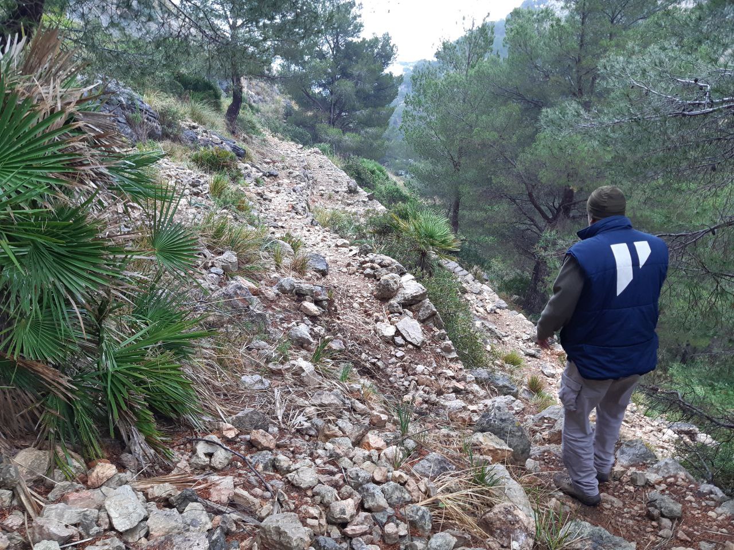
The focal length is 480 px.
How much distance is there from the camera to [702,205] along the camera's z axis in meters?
6.90

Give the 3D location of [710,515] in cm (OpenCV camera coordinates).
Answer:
(227, 159, 319)

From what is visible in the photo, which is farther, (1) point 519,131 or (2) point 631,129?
(1) point 519,131

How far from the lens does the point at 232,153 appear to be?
1055 cm

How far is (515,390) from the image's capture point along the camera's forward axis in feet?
18.0

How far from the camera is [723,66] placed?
4840 mm

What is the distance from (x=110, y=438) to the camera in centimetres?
243

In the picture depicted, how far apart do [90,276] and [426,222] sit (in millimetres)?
6109

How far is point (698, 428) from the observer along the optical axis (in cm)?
465

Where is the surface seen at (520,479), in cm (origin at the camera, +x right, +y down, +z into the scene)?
(104, 139, 328)

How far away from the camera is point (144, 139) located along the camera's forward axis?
31.4 feet

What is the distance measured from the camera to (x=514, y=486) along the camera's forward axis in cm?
293

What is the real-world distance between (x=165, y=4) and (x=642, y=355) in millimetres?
6868

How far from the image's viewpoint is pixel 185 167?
866 centimetres

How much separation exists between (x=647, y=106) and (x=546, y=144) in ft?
21.4

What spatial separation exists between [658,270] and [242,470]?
264 cm

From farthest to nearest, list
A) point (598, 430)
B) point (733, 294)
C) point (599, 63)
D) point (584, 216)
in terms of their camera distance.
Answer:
point (584, 216) → point (599, 63) → point (733, 294) → point (598, 430)

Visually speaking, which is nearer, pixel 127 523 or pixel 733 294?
pixel 127 523

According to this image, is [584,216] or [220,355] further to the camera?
[584,216]

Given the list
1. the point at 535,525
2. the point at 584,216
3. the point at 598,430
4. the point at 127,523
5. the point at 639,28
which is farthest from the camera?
the point at 584,216

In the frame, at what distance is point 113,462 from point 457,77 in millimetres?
16121

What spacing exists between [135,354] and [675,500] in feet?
11.7

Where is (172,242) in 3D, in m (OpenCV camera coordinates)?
(-1.26, -0.21, 3.15)
